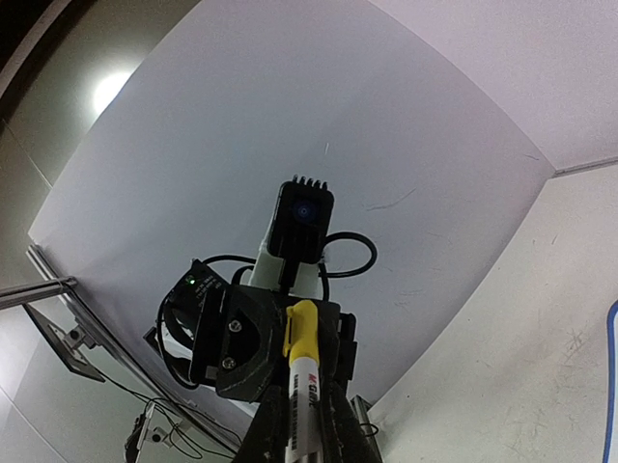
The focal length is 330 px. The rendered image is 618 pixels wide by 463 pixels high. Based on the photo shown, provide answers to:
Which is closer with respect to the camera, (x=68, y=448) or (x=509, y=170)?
(x=509, y=170)

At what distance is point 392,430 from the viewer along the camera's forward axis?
0.541m

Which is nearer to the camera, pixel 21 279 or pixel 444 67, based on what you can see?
pixel 444 67

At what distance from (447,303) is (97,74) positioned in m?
1.536

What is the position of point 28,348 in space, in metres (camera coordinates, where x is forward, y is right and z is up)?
(1.012, -1.157, -0.494)

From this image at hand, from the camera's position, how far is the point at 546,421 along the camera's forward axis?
0.913 feet

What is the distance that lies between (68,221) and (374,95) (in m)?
0.824

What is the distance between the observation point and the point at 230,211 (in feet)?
2.336

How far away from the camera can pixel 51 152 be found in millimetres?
1136

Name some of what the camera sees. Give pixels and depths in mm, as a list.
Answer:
- marker (306,387): 89 mm

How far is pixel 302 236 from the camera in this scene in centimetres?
21.6

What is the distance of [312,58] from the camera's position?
2.315ft

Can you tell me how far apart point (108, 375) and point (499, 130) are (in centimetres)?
125.4

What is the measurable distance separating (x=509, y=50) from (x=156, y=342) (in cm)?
86.1

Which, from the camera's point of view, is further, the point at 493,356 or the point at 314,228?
the point at 493,356

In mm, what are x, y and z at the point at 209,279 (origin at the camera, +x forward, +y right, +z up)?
(278, -81, -41)

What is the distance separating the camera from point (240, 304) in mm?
186

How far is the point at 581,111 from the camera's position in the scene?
0.474m
